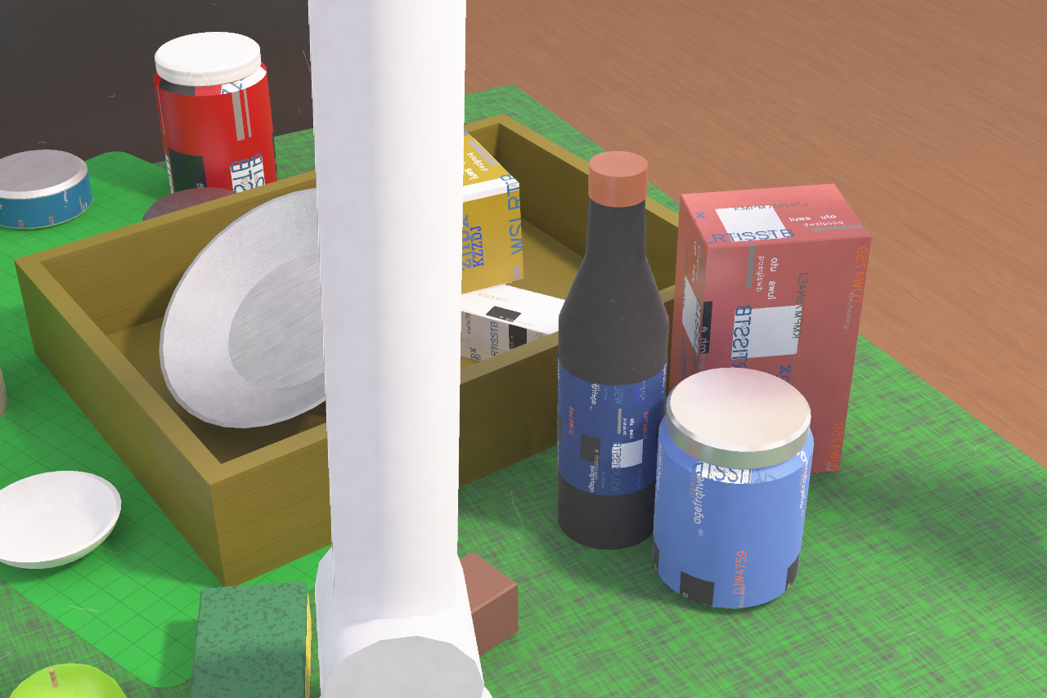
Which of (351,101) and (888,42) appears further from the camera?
(888,42)

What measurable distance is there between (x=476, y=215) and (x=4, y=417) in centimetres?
33.6

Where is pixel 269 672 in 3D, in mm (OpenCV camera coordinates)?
(-125, 160, 726)

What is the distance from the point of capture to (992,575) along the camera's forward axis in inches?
32.51

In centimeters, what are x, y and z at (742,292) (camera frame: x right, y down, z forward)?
(12.3, -3.2, 82.4)

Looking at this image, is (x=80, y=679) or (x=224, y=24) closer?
(x=80, y=679)

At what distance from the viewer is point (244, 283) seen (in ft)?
3.246

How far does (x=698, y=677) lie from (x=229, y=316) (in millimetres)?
409

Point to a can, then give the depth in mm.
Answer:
[42,190], 1159 mm

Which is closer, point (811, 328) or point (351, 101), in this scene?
point (351, 101)

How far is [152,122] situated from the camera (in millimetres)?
1428

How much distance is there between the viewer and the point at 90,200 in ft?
3.943

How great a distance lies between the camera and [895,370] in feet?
3.279

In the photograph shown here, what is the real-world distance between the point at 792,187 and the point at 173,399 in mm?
424

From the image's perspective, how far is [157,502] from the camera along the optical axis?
88.0cm

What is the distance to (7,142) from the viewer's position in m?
1.368

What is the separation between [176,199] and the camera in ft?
3.751

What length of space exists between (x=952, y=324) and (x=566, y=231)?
3.989ft

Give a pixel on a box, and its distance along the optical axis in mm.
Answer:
[774, 295], 829 mm
